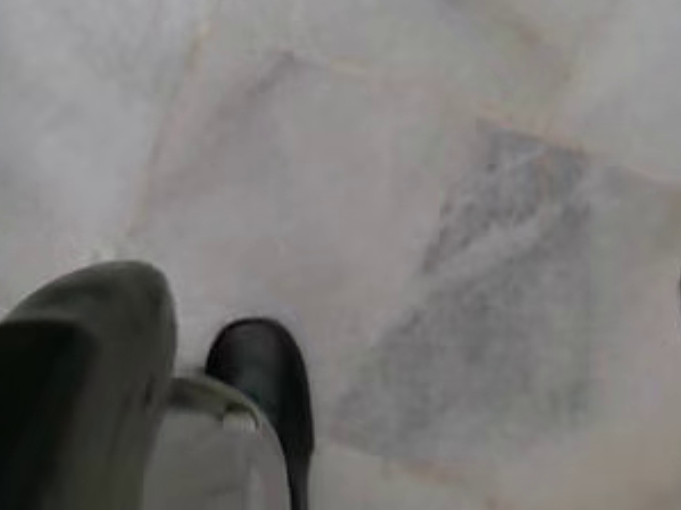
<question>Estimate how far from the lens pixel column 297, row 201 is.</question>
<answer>63.4 centimetres</answer>
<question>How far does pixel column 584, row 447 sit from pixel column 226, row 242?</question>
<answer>28.2 centimetres</answer>
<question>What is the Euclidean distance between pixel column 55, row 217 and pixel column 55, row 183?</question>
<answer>2.4 centimetres</answer>
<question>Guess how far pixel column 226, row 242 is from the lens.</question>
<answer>63.6 centimetres</answer>
